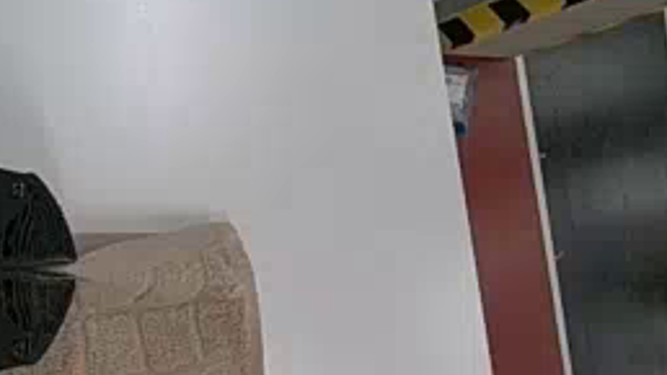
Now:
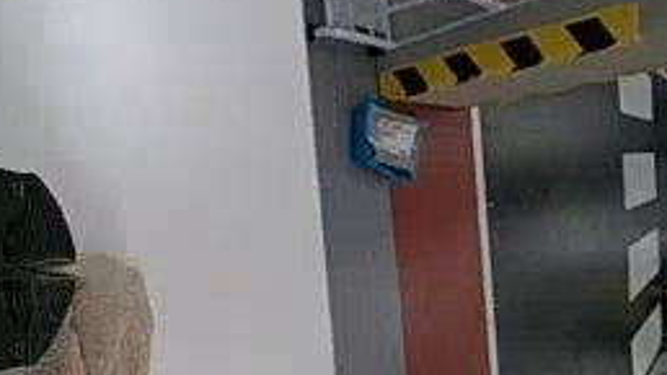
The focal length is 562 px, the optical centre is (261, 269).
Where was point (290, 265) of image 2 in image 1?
[433, 147]
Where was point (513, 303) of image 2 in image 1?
[574, 255]
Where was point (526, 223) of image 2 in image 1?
[583, 173]
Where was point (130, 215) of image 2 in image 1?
[311, 89]
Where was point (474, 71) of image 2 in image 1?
[522, 13]
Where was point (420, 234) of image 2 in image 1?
[476, 188]
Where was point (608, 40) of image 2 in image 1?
out of view
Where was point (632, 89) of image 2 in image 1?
out of view
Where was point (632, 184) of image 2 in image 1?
out of view
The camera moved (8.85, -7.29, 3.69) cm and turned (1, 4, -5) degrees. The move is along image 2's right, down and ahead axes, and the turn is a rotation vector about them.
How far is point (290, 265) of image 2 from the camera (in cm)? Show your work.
In image 1: (433, 147)
Lens distortion: small
Corrected for the turn = (433, 147) rotated by (-1, -4, 5) degrees = (400, 173)
Shift in x = 400 - 290 = 110 px
Pixels from centre = 400 - 261 = 139 px
Depth = (focal length * move right - pixels from centre * move ahead) / shift = (562 * 8.85 - 139 * 3.69) / 110 = (4973.7 - 512.91) / 110 = 4460.79 / 110 = 40.6 cm
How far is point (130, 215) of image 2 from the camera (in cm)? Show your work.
In image 1: (311, 89)
Lens distortion: small
Corrected for the turn = (311, 89) rotated by (-1, -4, 5) degrees = (286, 104)
Shift in x = 286 - 130 = 156 px
Pixels from centre = 286 - 261 = 25 px
Depth = (focal length * move right - pixels from centre * move ahead) / shift = (562 * 8.85 - 25 * 3.69) / 156 = (4973.7 - 92.25) / 156 = 4881.45 / 156 = 31.3 cm
